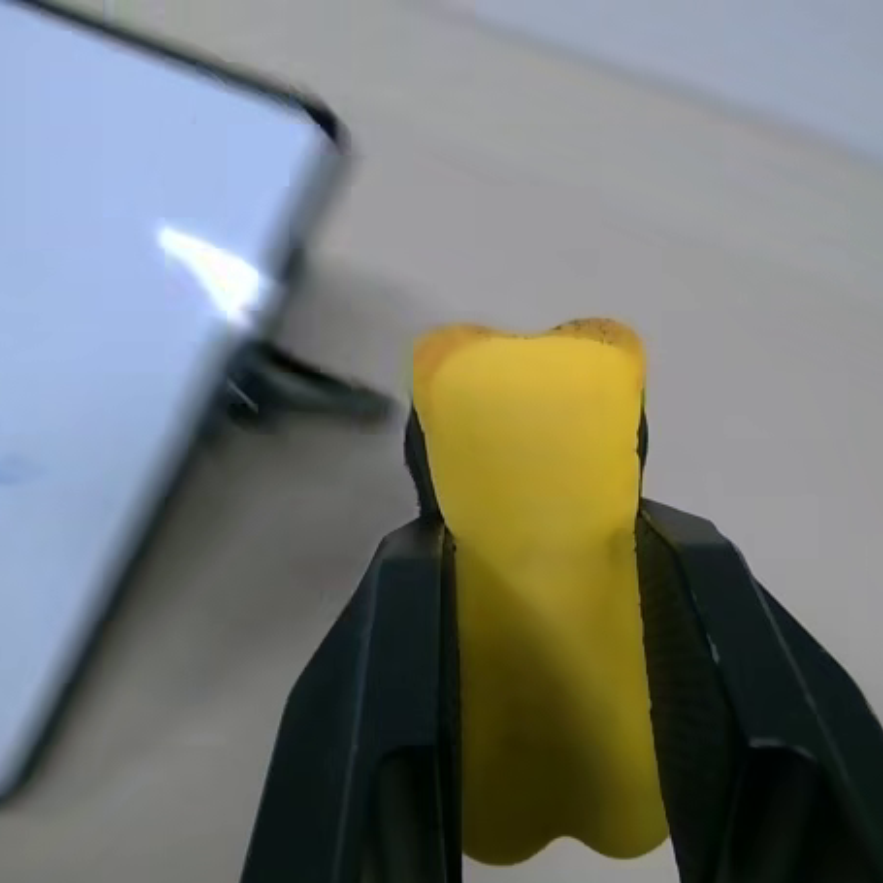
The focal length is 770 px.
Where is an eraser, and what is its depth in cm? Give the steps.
Location: (544, 602)
Opposite edges: (527, 337), (551, 841)
Apparent span = √((551 − 527)² + (841 − 337)²) = 505 px
Actual span ≈ 6.0 cm
Depth = focal length × actual span ÷ apparent span = 770 × 6.0 ÷ 505 = 9.1 cm
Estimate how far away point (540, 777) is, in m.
0.088
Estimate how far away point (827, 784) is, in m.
0.059
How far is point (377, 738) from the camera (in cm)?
6.1
